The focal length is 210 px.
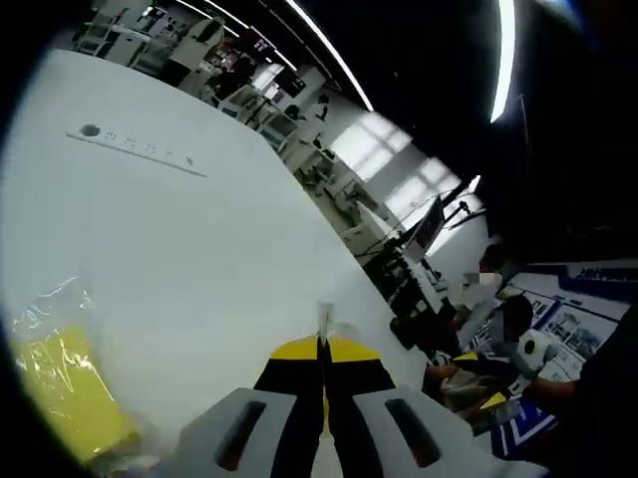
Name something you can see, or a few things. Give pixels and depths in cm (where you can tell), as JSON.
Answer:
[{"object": "table", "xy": [229, 229], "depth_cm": 28.7}, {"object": "round grommet", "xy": [91, 130]}]

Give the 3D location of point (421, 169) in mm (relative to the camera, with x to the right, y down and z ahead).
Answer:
(2281, -1615, 4353)

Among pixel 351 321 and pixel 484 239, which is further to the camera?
pixel 484 239

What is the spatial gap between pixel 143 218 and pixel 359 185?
4.927m

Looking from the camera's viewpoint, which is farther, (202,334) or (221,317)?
(221,317)

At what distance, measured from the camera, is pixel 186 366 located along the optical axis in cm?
11.8

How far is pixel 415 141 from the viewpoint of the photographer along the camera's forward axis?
4.393m

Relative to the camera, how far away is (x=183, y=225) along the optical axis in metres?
0.218

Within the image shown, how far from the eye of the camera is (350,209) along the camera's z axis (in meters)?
4.887

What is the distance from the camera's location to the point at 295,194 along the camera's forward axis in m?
0.640

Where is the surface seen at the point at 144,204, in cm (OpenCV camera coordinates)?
(-21.0, -4.1, 17.9)

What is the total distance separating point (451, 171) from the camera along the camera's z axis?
4.030 meters

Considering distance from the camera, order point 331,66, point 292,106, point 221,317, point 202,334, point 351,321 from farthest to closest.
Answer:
point 331,66 > point 292,106 > point 351,321 > point 221,317 > point 202,334

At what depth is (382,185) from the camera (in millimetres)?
4716

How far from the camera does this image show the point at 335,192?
5068 millimetres

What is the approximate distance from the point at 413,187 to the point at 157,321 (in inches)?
196.33

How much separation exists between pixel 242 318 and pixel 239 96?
102.62 inches

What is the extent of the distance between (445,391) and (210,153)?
1.127 m
